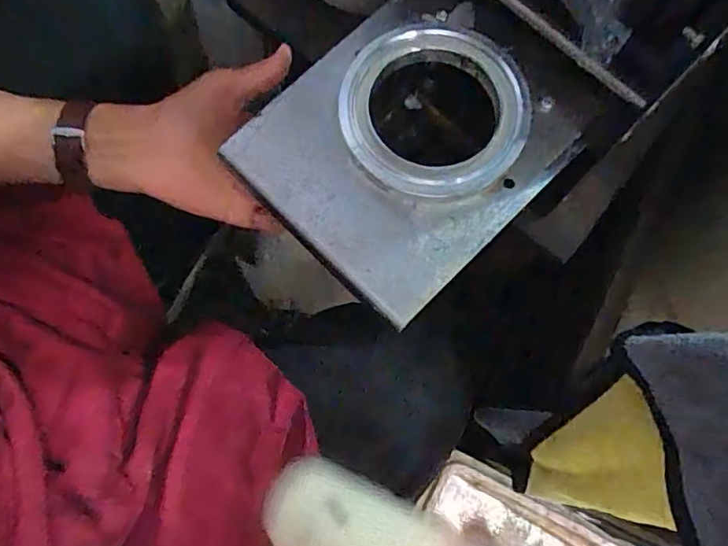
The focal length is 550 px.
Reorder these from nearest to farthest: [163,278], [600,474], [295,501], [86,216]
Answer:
[295,501] → [600,474] → [86,216] → [163,278]

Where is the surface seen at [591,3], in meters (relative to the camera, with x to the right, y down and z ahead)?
(0.130, -0.154, 0.328)

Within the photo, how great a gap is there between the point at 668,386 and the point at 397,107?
326mm

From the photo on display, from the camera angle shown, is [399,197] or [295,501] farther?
[399,197]

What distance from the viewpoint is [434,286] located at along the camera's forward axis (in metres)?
0.36

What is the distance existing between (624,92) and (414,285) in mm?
179

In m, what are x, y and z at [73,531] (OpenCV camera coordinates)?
(-0.208, 0.185, 0.379)

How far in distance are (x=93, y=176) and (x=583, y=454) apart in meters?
0.39

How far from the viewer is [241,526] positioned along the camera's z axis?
0.38 metres

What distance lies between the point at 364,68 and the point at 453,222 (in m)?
0.12

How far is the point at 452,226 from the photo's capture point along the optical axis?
37.0 cm

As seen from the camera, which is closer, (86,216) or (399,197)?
(399,197)

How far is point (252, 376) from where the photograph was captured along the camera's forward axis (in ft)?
1.30

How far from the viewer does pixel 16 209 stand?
1.380 ft

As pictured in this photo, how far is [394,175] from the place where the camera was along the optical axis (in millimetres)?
370

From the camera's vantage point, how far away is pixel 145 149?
0.41 metres

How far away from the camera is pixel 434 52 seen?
39.6 centimetres

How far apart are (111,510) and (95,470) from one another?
1.24 inches

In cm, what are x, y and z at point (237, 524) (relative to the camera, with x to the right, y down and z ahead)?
(-8.9, 17.6, 37.5)

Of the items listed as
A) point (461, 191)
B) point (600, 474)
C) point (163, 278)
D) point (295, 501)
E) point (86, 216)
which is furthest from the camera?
point (163, 278)

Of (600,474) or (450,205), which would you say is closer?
(600,474)

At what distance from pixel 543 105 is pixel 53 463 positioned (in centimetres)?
43.8

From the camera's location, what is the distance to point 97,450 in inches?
15.36
